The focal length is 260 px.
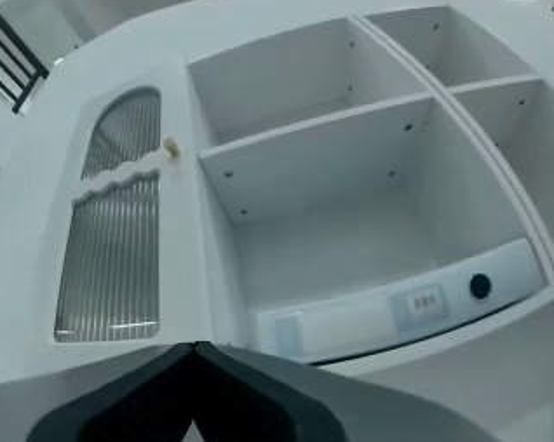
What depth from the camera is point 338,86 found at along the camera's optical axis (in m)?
0.699

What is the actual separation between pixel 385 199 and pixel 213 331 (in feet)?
1.532

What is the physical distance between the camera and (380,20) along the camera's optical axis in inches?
21.43

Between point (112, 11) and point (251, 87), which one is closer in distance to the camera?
point (251, 87)

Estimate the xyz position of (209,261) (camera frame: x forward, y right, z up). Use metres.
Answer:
(0.315, -0.081, -0.051)

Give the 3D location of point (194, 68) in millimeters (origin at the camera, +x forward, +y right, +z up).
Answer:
(544, -177, 363)

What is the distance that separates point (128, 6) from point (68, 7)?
4.607 ft

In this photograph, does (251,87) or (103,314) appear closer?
(103,314)

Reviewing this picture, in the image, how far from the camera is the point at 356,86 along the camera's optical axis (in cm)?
65.2

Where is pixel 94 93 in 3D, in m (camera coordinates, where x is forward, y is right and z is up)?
(1.062, -0.913, 0.691)

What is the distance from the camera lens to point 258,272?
1.808 ft

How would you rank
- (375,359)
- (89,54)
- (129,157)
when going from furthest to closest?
(89,54) > (129,157) > (375,359)

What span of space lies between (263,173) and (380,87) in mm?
330

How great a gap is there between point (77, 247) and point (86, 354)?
0.170 meters

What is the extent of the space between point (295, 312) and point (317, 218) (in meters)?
0.335

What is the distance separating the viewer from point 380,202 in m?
0.581

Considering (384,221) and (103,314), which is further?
(384,221)

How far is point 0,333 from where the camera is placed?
49.8 cm

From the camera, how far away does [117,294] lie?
11.41 inches

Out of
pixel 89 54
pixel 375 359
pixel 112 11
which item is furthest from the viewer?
pixel 112 11

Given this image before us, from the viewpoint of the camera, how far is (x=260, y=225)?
1.952 feet

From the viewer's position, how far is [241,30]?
3.551 ft

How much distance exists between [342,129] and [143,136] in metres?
0.342
